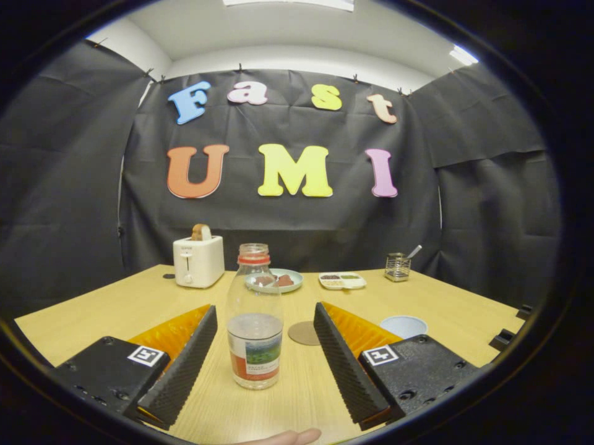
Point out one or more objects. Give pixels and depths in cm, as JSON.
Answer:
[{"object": "matt wood-grain table", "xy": [124, 309], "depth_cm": 29.2}]

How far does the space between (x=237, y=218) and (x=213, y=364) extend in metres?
0.713

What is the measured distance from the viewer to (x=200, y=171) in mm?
847

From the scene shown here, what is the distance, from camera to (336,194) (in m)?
0.937

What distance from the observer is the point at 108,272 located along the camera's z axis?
0.624 meters

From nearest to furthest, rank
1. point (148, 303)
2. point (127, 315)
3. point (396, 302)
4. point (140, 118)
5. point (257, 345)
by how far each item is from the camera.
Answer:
point (257, 345)
point (127, 315)
point (148, 303)
point (396, 302)
point (140, 118)

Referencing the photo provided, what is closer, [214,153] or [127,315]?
[127,315]

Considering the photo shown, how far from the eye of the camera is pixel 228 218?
84.6 cm

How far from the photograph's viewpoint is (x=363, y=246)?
37.44 inches

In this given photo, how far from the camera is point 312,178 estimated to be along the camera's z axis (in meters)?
0.928

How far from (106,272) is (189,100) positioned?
3.866 feet

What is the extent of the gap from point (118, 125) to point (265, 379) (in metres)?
1.286

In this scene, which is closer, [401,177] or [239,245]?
[239,245]

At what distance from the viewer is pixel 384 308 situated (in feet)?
1.409

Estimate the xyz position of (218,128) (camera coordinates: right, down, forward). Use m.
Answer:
(-0.376, -0.562, 0.875)

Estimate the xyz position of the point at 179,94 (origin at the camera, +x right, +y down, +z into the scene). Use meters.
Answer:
(-0.667, -0.929, 0.836)

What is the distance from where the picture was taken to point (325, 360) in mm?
240

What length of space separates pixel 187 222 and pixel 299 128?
2.531 ft
